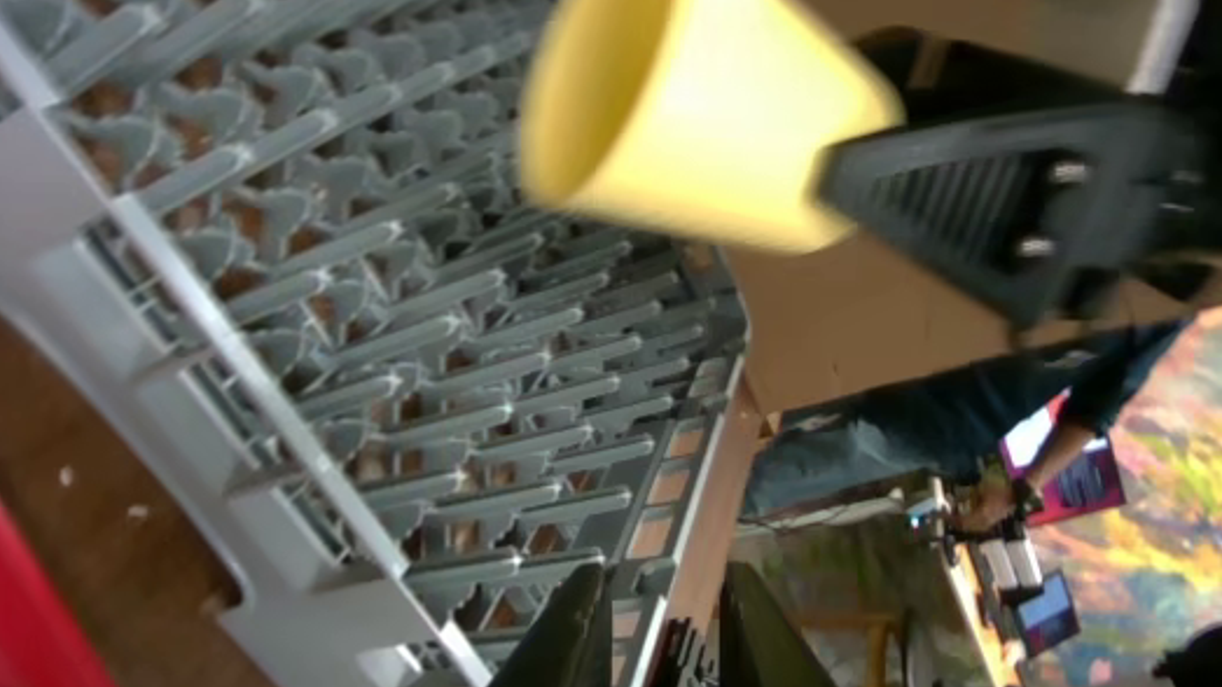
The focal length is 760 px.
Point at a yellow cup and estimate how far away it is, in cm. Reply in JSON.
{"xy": [699, 87], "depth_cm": 16.1}
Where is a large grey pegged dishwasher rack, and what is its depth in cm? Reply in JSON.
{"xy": [288, 178], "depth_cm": 38.7}
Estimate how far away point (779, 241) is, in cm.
20.1
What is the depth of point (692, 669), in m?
0.623
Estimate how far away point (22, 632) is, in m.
0.251
